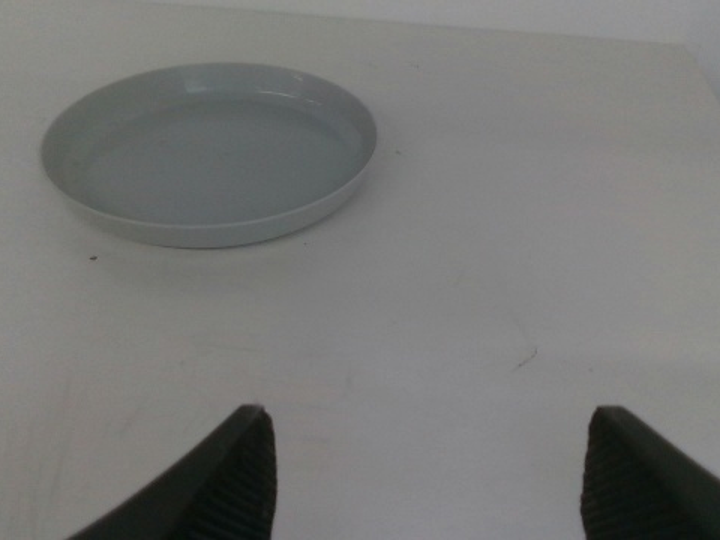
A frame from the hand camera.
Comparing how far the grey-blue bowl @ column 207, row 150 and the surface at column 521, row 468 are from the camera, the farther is the grey-blue bowl @ column 207, row 150.
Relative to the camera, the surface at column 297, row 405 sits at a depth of 27.9 centimeters.
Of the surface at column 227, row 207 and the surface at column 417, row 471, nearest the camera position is the surface at column 417, row 471.
